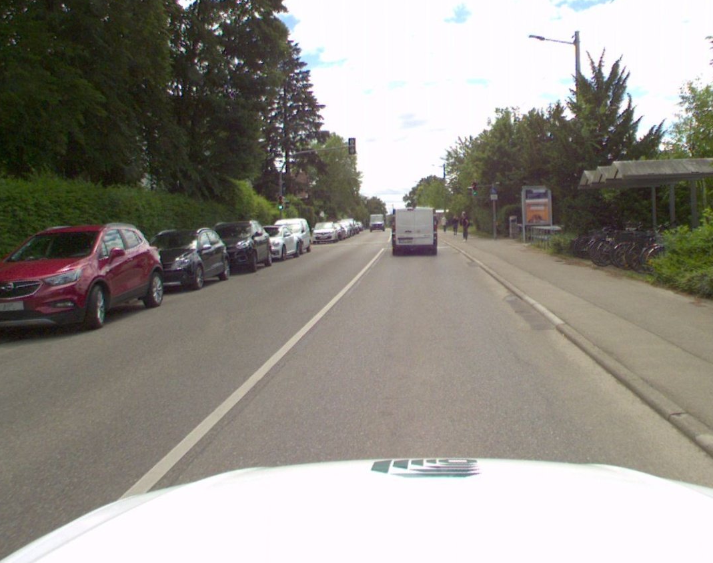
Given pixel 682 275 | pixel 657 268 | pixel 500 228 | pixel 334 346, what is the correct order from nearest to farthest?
pixel 334 346 < pixel 682 275 < pixel 657 268 < pixel 500 228

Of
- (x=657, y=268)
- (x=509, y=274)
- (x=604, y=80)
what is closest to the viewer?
(x=657, y=268)

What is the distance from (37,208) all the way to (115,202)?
4069 mm

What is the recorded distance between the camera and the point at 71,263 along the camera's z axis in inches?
413

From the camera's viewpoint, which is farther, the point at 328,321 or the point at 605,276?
the point at 605,276

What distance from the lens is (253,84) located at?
30549 millimetres

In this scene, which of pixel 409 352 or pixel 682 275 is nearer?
pixel 409 352

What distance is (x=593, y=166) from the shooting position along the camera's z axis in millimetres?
20865

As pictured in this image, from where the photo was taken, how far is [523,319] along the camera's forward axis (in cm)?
920

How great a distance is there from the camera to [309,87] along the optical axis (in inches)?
3092

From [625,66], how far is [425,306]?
1631 centimetres

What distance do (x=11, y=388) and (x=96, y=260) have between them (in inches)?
170

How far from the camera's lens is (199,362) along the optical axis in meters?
7.29

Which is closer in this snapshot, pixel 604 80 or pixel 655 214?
pixel 655 214

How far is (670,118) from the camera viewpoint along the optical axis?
19469 millimetres

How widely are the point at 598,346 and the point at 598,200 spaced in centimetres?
1548

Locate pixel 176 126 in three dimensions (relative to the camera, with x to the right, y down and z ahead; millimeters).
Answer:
(-6803, -5941, 25160)

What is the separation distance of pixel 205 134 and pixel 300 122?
163 feet

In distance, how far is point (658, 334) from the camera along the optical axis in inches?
298

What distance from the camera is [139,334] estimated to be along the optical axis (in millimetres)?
9452

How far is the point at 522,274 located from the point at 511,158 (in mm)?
27493

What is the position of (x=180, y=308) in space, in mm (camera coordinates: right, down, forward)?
(-3175, 443, 12440)

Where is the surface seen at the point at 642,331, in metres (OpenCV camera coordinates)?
(3.52, 0.60, 7.70)
